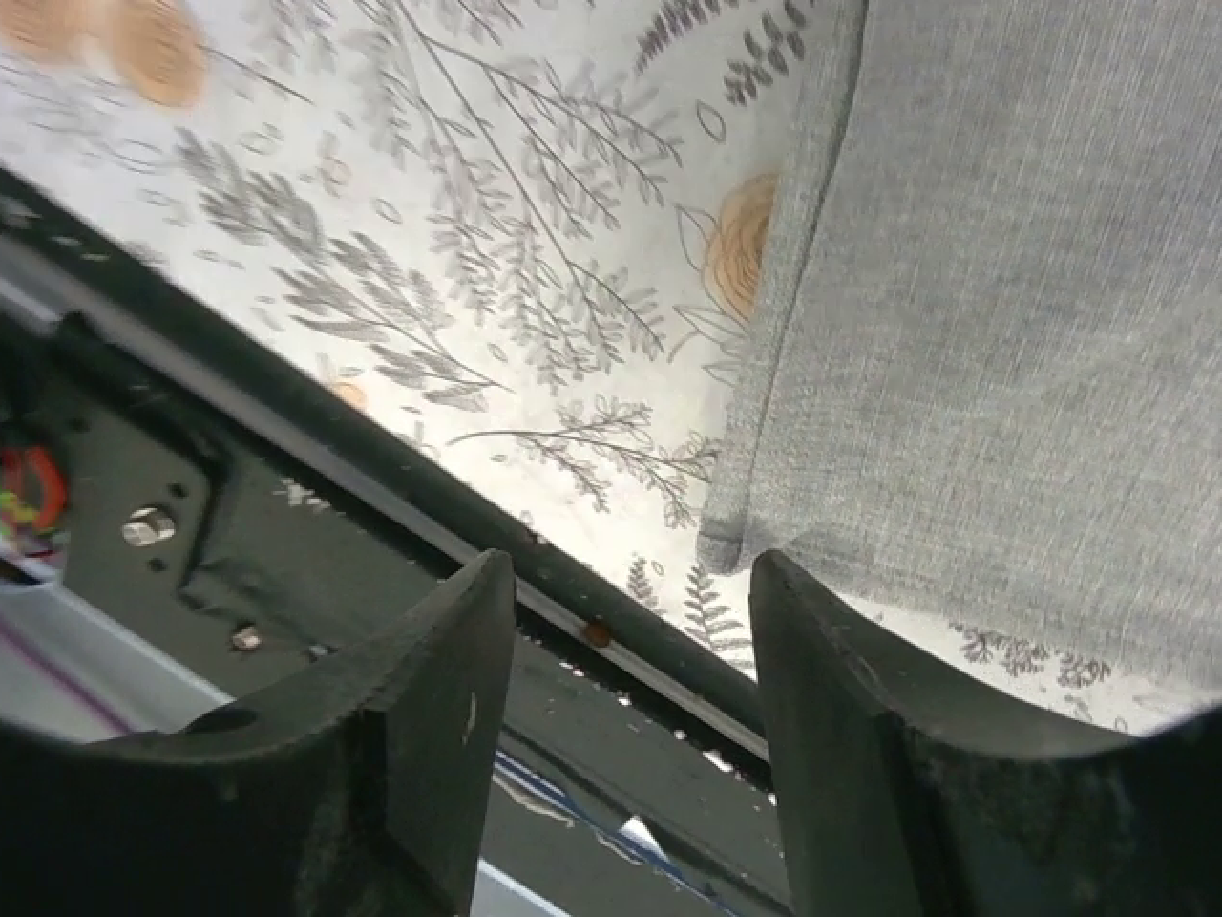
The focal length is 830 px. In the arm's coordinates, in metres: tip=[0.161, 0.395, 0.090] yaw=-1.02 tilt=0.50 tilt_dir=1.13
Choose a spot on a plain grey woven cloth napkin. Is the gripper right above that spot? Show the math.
Plain grey woven cloth napkin: at (1085, 405)
Going straight down, the gripper lands at: (724, 401)
Offset right in the picture ≈ 0.086 m
Offset up in the picture ≈ 0.007 m
Picture right, in the arm's axes = (cos(yaw), sin(yaw)) = (cos(-1.02), sin(-1.02)) = (0.523, -0.852)
Picture up, in the arm's axes = (-sin(yaw), cos(yaw)) = (0.852, 0.523)
Move = offset right × picture right + offset up × picture up = 0.086 × (0.523, -0.852) + 0.007 × (0.852, 0.523) = (0.051, -0.070) m
Target = tip + move = (0.161, 0.395) + (0.051, -0.070) = (0.212, 0.325) m
Length of the move = √(0.051² + (-0.070)²) = 0.087 m
Lined up (within 0.02 m)? 0.087 ≥ 0.02, so no
